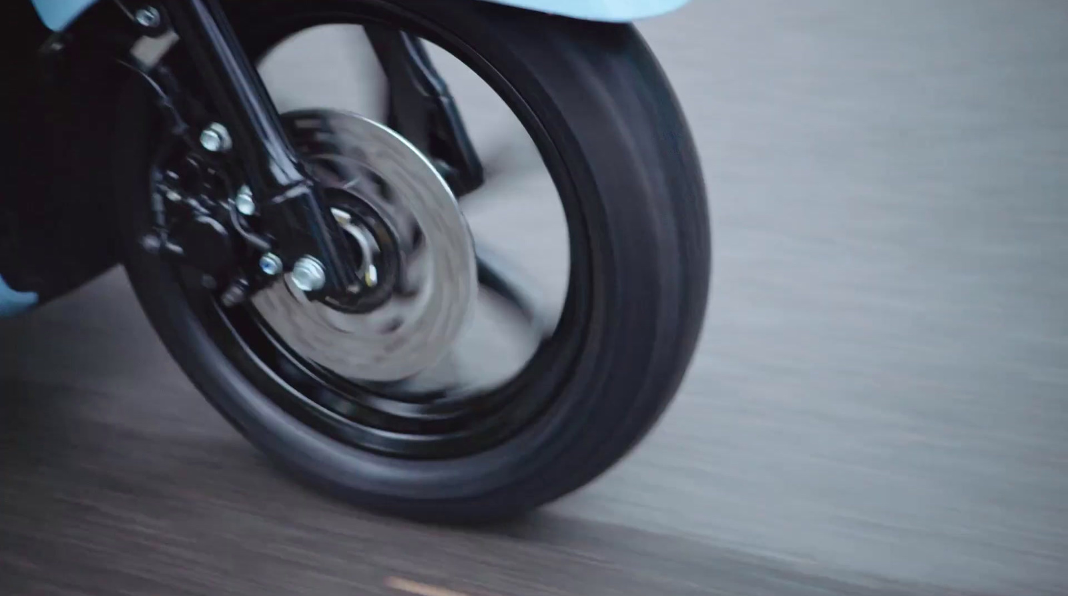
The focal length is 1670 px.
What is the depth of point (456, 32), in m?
1.202
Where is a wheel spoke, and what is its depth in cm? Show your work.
Location: (512, 288)
Endpoints: (475, 247), (550, 334)
Apparent size = sqrt((550 - 475)^2 + (334 - 247)^2) = 115 px
Physical size ≈ 9.7 cm
Distance = focal length * physical size / apparent size = 1670 * 9.7 / 115 = 140.9 cm
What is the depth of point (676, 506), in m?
1.402
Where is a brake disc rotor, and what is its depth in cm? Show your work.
Location: (421, 255)
Endpoints: (370, 121), (391, 379)
Apparent size = sqrt((391 - 370)^2 + (379 - 121)^2) = 259 px
Physical size ≈ 20.8 cm
Distance = focal length * physical size / apparent size = 1670 * 20.8 / 259 = 134.1 cm
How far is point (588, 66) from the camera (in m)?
1.170
